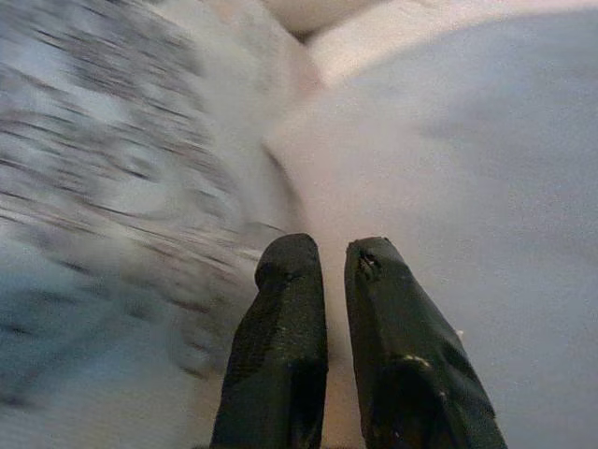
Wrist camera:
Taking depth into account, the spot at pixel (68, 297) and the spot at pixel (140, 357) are 0.028 meters apart.
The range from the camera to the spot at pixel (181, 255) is 0.149 meters.
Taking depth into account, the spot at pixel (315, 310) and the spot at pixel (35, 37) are 0.183 meters apart.
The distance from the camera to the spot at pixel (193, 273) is 0.148 meters.
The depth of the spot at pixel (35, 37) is 0.166 meters.
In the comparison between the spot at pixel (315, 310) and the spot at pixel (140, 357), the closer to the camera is the spot at pixel (315, 310).
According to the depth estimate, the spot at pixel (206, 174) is 0.210 meters from the camera.
